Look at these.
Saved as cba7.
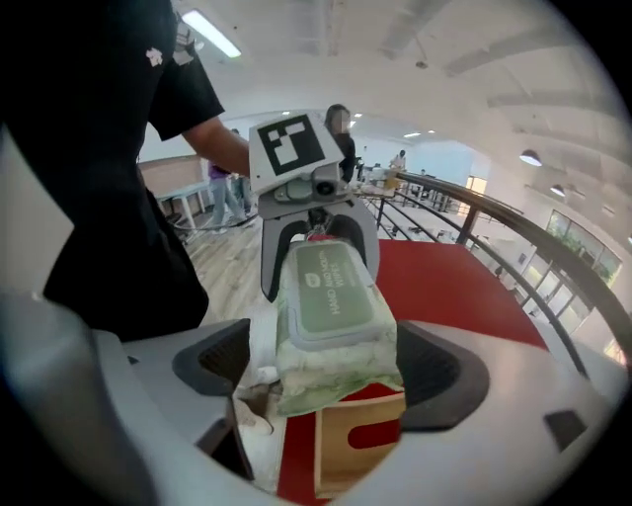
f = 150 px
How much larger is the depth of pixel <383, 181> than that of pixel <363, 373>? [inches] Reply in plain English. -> My estimate is 56.5 inches.
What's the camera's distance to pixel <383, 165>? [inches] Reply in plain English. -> Estimated at 164.2 inches.
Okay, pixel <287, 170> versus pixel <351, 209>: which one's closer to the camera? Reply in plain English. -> That's pixel <287, 170>.
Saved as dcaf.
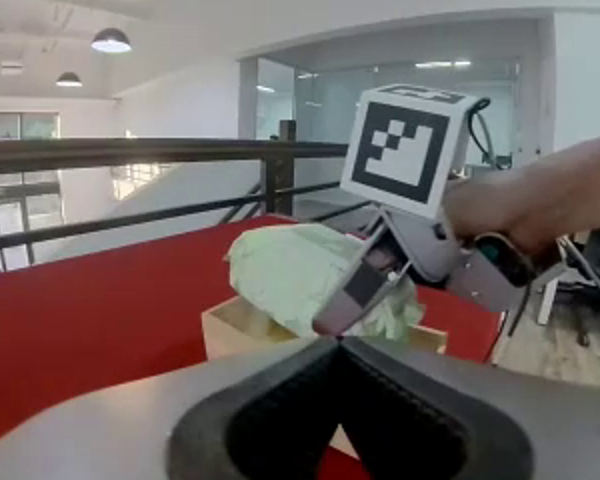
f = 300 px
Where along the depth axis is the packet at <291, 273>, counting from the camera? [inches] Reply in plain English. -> About 11.0 inches.
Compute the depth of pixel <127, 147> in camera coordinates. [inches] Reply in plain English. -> About 31.0 inches.
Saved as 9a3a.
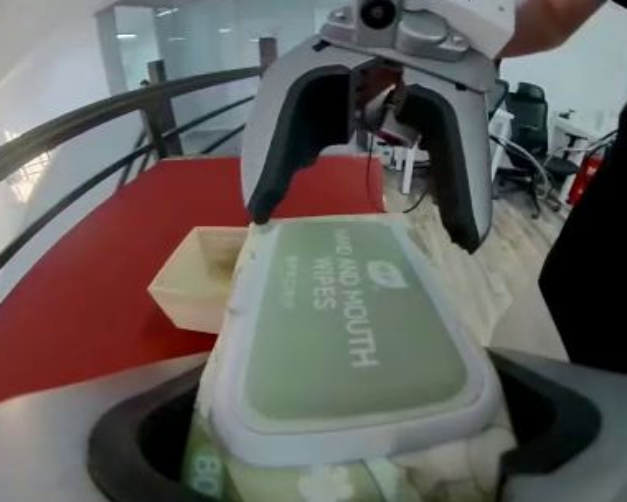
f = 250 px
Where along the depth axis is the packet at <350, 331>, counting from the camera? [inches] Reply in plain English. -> I'd say 3.5 inches.
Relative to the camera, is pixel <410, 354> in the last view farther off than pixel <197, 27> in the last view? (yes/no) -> No
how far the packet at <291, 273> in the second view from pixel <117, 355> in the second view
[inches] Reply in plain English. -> I'd say 11.0 inches.
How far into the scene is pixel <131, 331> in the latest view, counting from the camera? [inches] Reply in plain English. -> It's roughly 12.7 inches from the lens.
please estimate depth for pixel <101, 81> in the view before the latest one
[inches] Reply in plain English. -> Around 209.5 inches.
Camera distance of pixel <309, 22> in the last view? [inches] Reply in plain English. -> Roughly 120.3 inches from the viewpoint.
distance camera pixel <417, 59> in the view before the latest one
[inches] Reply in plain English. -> Looks like 145.8 inches.
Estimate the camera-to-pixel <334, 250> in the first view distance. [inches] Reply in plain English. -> About 6.3 inches.
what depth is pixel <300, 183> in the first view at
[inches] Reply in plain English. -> Depth: 5.8 inches.
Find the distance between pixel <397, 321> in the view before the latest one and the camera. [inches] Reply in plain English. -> Around 9.9 inches.
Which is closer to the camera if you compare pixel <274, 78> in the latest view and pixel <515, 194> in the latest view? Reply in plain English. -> The nearer one is pixel <274, 78> in the latest view.
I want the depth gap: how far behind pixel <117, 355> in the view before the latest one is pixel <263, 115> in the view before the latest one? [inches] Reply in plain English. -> Depth difference is 178.4 inches.
